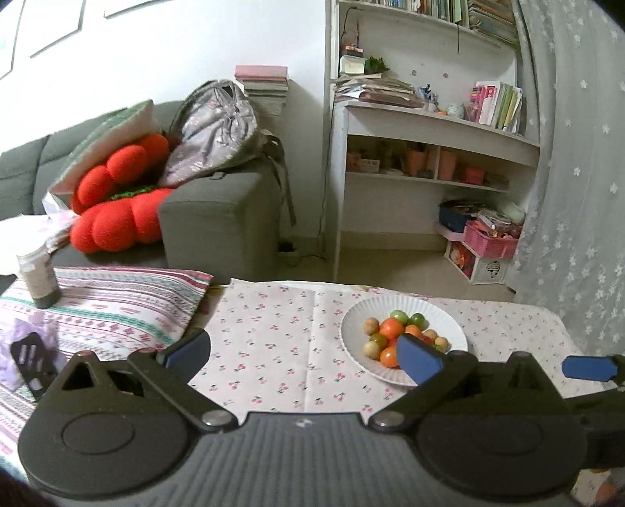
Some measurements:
[INFO] the point at <230, 369> depth from viewpoint (centimeters): 41.6
[INFO] larger camera distance the point at <170, 498> or the point at <231, 204>: point at <231, 204>
[INFO] the point at <400, 425> depth estimate (centimeters): 5.7
[INFO] the point at <97, 231> depth (from camera) (centimeters): 54.4
[INFO] the point at <359, 233> distance to camera (centimeters): 152.4
[INFO] depth reading for the point at <466, 284> (centimeters): 127.4
[INFO] line length the point at <359, 233> to the point at <231, 204> (centimeters): 108.0
